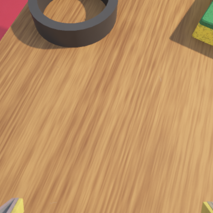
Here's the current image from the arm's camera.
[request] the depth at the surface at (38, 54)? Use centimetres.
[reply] 21.8 centimetres
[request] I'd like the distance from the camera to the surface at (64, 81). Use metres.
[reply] 0.205 metres
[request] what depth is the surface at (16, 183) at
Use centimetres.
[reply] 16.3 centimetres
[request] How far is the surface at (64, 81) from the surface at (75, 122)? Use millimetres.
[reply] 45 millimetres
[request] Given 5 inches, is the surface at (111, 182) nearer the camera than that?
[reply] nope
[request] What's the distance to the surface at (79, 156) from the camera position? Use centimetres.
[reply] 17.4 centimetres
